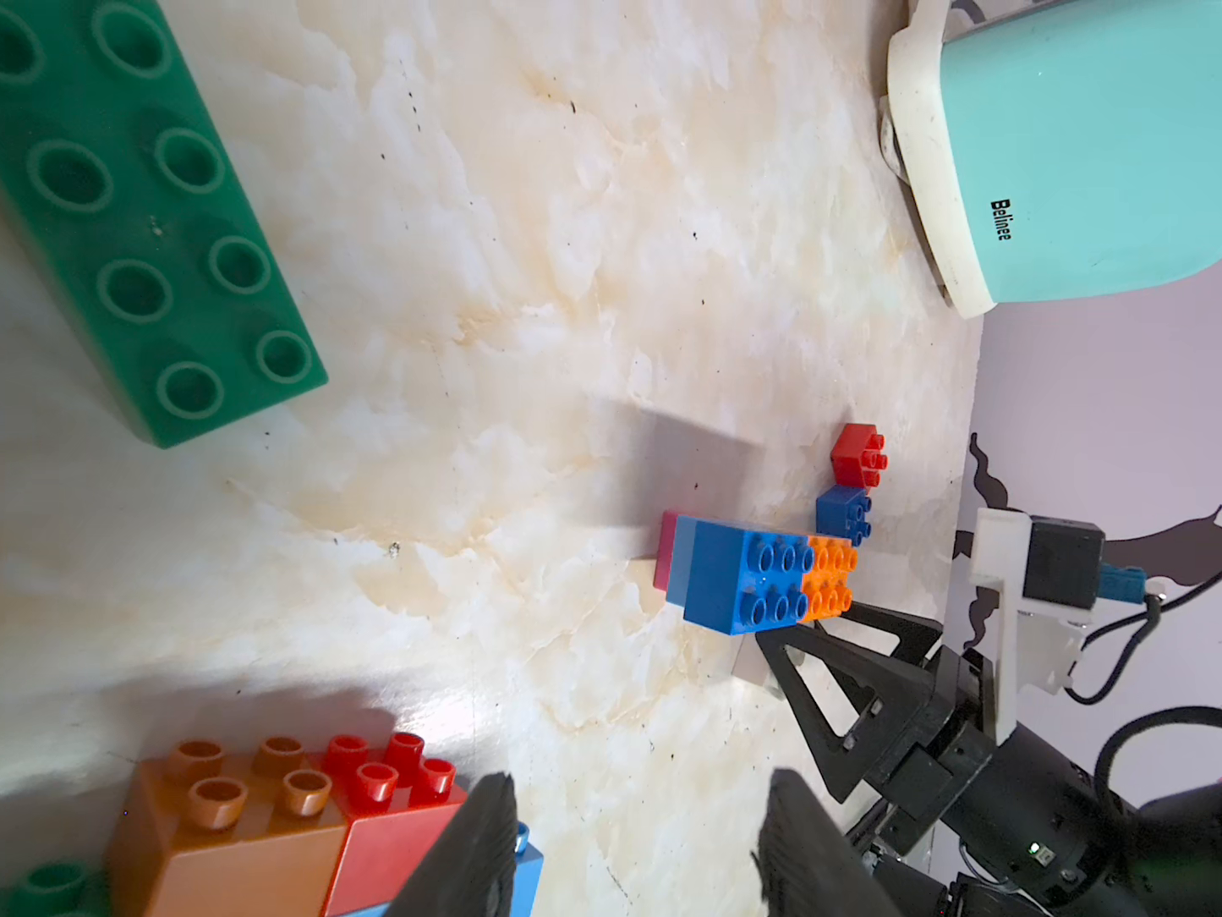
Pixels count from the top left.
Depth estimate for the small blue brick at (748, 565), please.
Roughly 179 mm.
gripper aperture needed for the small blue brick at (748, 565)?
Around 31 mm across.
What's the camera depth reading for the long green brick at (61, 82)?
It's 83 mm away.
